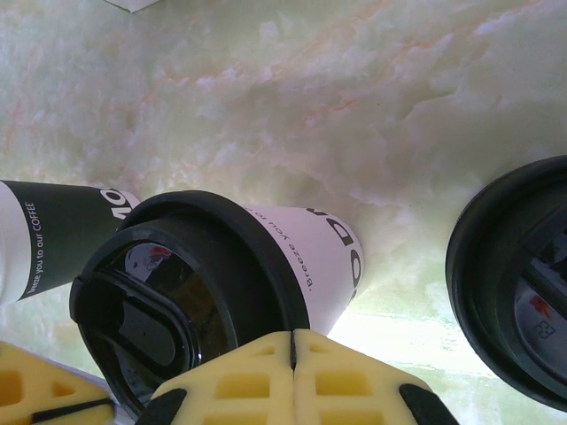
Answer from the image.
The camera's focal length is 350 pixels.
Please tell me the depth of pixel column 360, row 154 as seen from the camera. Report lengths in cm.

19.5 centimetres

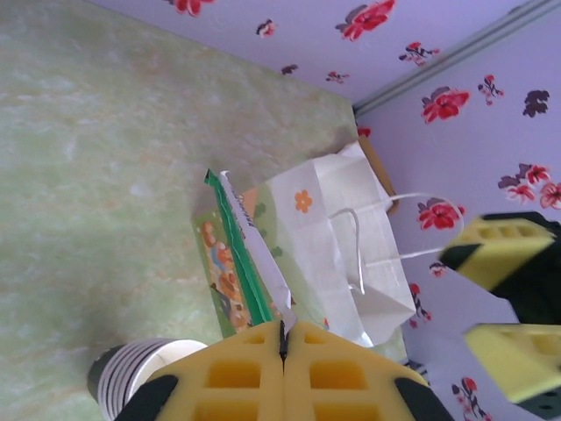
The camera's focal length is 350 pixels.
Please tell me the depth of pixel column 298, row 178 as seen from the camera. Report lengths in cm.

38.4 centimetres

